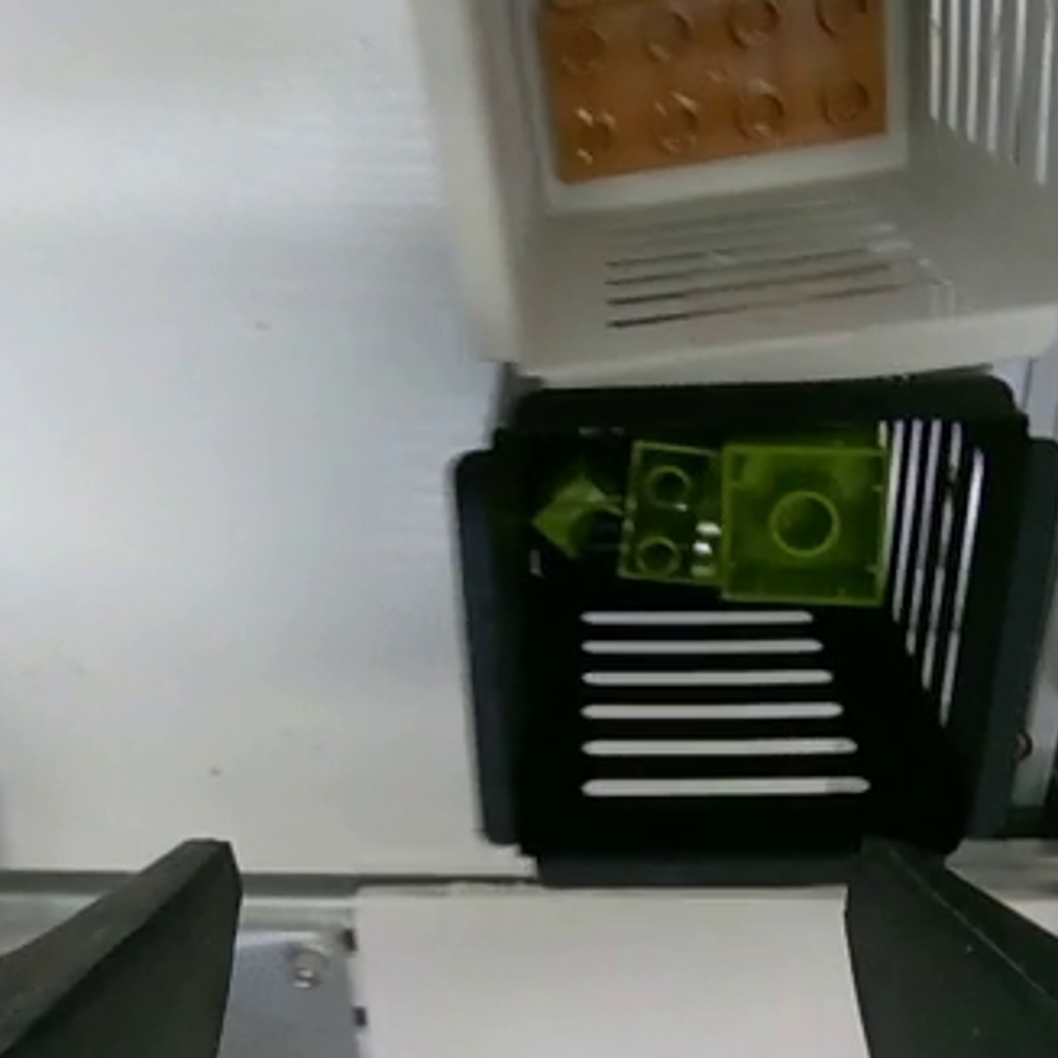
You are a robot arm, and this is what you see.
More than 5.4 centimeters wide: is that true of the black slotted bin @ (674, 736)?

Yes.

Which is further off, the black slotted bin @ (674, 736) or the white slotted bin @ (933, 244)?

Looks like the black slotted bin.

